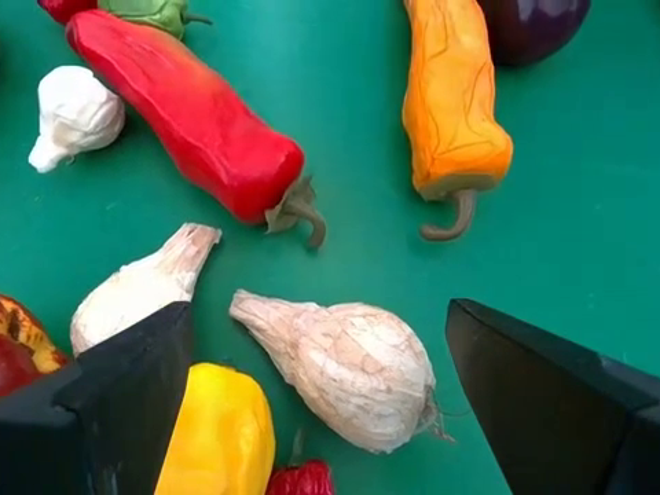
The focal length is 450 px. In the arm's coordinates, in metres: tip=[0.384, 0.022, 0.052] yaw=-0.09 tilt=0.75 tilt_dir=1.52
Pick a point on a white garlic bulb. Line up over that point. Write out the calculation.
White garlic bulb: pixel (345, 351)
Going straight down, the gripper lands at: (311, 346)
Error right in the image: about 0.009 m
Error up in the image: about -0.002 m
Image right, in the arm's axes = (cos(yaw), sin(yaw)) = (cos(-0.09), sin(-0.09)) = (0.996, -0.090)
Image up, in the arm's axes = (-sin(yaw), cos(yaw)) = (0.090, 0.996)
Move = error right * image right + error up * image up = 0.009 * (0.996, -0.090) + (-0.002) * (0.090, 0.996) = (0.009, -0.003) m
Goal = tip + move = (0.384, 0.022) + (0.009, -0.003) = (0.393, 0.019) m
Distance to move = sqrt(0.009^2 + (-0.003)^2) = 0.009 m
Lined up already (within 0.02 m)? 0.009 < 0.02, so yes
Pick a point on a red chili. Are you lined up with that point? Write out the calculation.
Red chili: pixel (235, 157)
Going straight down, the gripper lands at: (311, 346)
Error right in the image: about -0.025 m
Error up in the image: about 0.068 m
Image right, in the arm's axes = (cos(yaw), sin(yaw)) = (cos(-0.09), sin(-0.09)) = (0.996, -0.090)
Image up, in the arm's axes = (-sin(yaw), cos(yaw)) = (0.090, 0.996)
Move = error right * image right + error up * image up = -0.025 * (0.996, -0.090) + 0.068 * (0.090, 0.996) = (-0.019, 0.070) m
Goal = tip + move = (0.384, 0.022) + (-0.019, 0.070) = (0.365, 0.092) m
Distance to move = sqrt((-0.019)^2 + 0.070^2) = 0.073 m
Lined up (within 0.02 m)? 0.073 >= 0.02, so no
